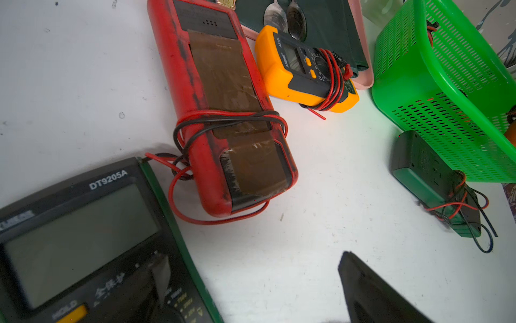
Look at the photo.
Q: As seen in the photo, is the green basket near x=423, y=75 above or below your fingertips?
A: Above.
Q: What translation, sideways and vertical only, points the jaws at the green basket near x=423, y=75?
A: 22.4 cm to the right / 7.1 cm up.
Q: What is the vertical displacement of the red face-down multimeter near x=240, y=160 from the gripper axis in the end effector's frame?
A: 2.6 cm up.
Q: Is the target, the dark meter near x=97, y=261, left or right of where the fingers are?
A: Left.
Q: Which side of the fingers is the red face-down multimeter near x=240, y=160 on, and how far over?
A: 1.1 cm to the left.
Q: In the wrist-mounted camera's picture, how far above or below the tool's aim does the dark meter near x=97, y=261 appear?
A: 0.7 cm down.
